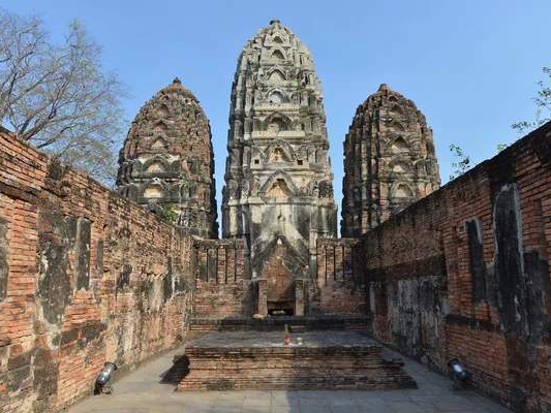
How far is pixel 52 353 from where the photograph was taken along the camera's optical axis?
6141 mm

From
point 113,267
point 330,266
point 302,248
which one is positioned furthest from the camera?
point 302,248

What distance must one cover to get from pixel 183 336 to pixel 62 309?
7.68 meters

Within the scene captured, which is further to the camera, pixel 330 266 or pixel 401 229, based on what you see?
pixel 330 266

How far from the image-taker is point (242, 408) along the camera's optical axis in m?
6.76

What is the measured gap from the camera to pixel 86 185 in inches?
287

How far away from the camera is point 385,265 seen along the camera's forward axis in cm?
1304

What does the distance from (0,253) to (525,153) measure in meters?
6.08

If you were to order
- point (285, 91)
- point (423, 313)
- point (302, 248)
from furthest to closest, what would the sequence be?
point (285, 91) > point (302, 248) > point (423, 313)

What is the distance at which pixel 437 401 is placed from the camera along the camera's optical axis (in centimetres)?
698

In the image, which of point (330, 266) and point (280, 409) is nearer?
point (280, 409)

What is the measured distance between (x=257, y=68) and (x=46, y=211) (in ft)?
65.4

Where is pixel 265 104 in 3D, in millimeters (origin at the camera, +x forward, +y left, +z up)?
(23224, 496, 4903)

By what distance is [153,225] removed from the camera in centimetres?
1079

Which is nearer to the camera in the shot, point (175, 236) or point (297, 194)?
point (175, 236)

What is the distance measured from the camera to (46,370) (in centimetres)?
601

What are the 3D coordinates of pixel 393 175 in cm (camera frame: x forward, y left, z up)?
(2510, -615, 165)

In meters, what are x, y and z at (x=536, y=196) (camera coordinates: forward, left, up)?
(5.61, -3.04, 0.12)

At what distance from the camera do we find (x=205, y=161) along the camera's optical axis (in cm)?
2682

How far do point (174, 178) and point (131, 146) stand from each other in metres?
3.24

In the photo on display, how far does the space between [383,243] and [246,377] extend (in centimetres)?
647

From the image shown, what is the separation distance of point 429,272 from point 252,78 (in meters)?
17.3

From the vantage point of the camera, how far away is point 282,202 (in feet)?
65.2
